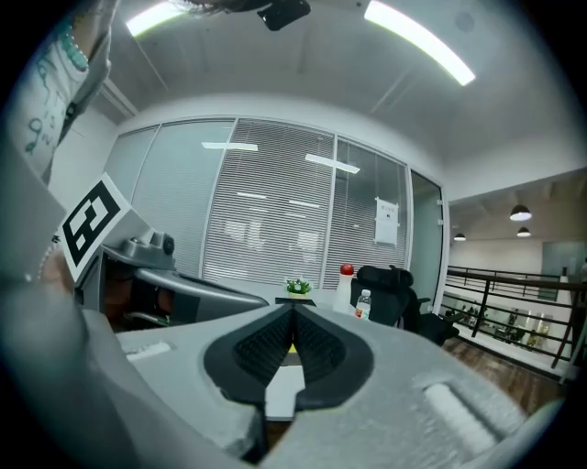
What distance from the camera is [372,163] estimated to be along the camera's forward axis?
1434 millimetres

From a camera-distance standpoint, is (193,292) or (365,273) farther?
(365,273)

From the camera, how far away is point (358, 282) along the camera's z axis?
1.101 m

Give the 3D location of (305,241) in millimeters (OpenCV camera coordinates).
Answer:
(97, 54, 1274)

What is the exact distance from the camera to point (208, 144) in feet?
3.913

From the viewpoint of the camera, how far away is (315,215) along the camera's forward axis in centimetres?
129.8

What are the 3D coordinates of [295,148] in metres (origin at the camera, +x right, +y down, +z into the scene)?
(0.004, -0.915, 1.317)

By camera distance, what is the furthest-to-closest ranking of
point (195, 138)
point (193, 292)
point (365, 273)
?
point (195, 138) → point (365, 273) → point (193, 292)

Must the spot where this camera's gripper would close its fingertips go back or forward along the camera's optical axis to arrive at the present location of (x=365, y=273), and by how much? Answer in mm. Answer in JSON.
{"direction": "forward", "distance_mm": 959}

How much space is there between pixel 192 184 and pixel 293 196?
1028 millimetres

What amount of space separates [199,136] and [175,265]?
4.678 ft

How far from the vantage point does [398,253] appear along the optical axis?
142.4 cm

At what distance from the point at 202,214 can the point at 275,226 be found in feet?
2.336

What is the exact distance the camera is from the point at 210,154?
1.191m

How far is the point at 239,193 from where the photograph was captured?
1.218 metres

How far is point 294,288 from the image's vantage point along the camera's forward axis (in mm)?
794

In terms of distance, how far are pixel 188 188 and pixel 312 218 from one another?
4.189 feet

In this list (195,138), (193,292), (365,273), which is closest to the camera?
(193,292)

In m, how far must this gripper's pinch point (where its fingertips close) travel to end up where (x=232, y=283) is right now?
1.099

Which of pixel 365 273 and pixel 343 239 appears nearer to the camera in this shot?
pixel 365 273

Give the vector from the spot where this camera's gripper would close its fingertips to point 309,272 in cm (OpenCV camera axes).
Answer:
(13.9, 29.2, 115.5)

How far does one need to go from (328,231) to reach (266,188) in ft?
2.355

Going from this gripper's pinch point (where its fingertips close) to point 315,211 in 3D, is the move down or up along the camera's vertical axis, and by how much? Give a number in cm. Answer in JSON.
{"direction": "up", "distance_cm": 28.7}

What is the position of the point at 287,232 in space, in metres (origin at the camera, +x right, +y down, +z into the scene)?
(-0.071, -0.031, 1.258)

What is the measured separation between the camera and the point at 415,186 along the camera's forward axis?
158.1 centimetres

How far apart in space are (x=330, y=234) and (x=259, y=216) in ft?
2.272
